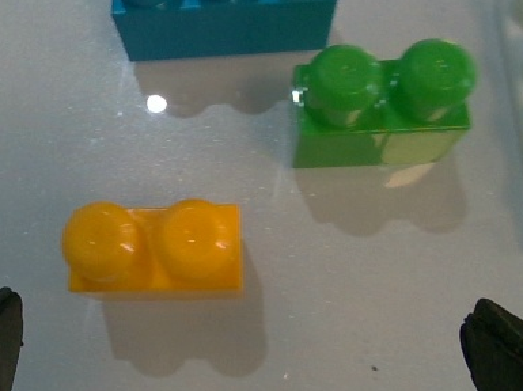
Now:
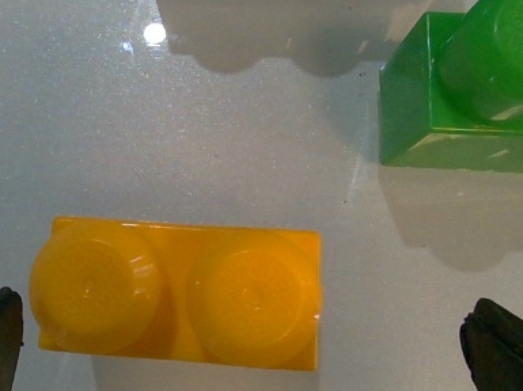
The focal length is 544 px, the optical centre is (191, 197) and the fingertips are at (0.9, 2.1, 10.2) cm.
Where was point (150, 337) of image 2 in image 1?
[136, 271]
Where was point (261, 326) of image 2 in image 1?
[194, 250]
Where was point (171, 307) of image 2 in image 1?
[148, 254]
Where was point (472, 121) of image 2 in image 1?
[329, 128]
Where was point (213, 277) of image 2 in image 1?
[166, 225]
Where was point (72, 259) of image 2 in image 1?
[85, 225]
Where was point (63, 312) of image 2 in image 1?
[81, 253]
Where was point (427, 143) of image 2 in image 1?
[306, 147]
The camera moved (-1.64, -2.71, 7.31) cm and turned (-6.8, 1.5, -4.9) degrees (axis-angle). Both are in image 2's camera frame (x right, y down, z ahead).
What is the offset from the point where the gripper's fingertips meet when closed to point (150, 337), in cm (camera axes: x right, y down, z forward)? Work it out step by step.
Same point in image 1: (136, 271)
Lens distortion: small
Without the rotation = (136, 271) rotated by (6.8, -1.5, 4.9) degrees = (119, 201)
Disparity in y = 201 - 337 = -136 px
Pixels from centre = 201 - 197 = 4 px
Depth = (focal length * move down - pixels from centre * move ahead) / disparity = (544 * (-2.71) - 4 * 7.31) / (-136) = (-1474.24 - 29.24) / (-136) = -1503.48 / (-136) = 11.1 cm
Right of the camera = (x - centre x) * depth / focal length = (150 - 191) * 11.1 / 544 = -0.8 cm
Down from the camera = (y - centre y) * depth / focal length = (337 - 197) * 11.1 / 544 = 2.9 cm
Offset = (right, down, depth) - fingertips = (-0.8, 2.9, 11.1) - (0.9, 2.1, 10.2) = (-1.7, 0.8, 0.9) cm
Between the fingers? maybe
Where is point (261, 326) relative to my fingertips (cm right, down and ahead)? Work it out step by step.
Same point in image 1: (194, 250)
Lens distortion: small
Without the rotation = (194, 250) rotated by (6.8, -1.5, 4.9) degrees = (178, 185)
Disparity in y = 185 - 326 = -141 px
Pixels from centre = 185 - 197 = -12 px
Depth = (focal length * move down - pixels from centre * move ahead) / disparity = (544 * (-2.71) - (-12) * 7.31) / (-141) = (-1474.24 - (-87.72)) / (-141) = -1386.52 / (-141) = 9.8 cm
Right of the camera = (x - centre x) * depth / focal length = (261 - 191) * 9.8 / 544 = 1.3 cm
Down from the camera = (y - centre y) * depth / focal length = (326 - 197) * 9.8 / 544 = 2.3 cm
Offset = (right, down, depth) - fingertips = (1.3, 2.3, 9.8) - (0.9, 2.1, 10.2) = (0.4, 0.2, -0.4) cm
Between the fingers? yes
